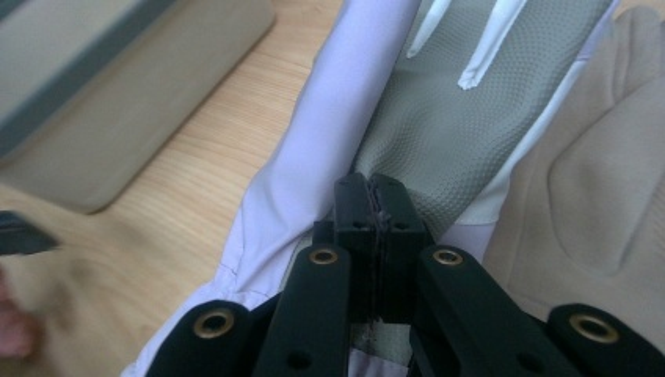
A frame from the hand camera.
Question: What's the distance to the point at (400,311) from the camera position? Report lengths in centimetres. Leave out the unit.
Answer: 8.0

Question: What's the range from the camera to the point at (44,112)? Report lengths in centimetres. Leave out the unit.
Answer: 19.5

Question: Report the depth value at the point at (79,137). Report lengths in centimetres. Leave out the unit.
Answer: 21.7

